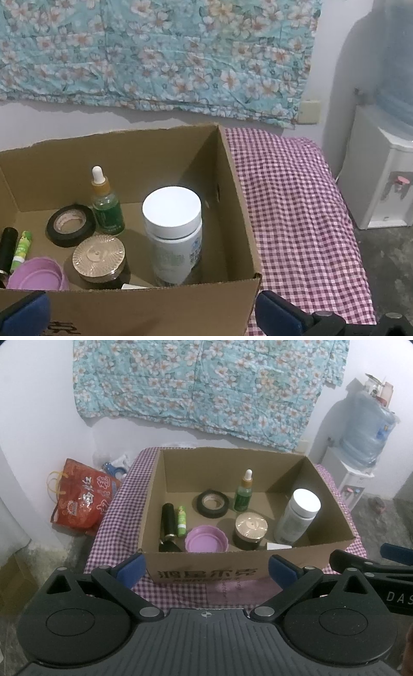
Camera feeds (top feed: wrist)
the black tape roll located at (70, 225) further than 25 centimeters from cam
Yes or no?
yes
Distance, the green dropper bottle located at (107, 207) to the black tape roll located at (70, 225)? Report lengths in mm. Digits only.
82
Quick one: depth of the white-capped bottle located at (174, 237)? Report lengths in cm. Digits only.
26.3
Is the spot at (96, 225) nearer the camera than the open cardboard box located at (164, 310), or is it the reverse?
open cardboard box located at (164, 310)
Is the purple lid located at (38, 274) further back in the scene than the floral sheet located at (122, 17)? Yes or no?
no
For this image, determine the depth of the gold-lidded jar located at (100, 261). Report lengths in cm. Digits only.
30.0
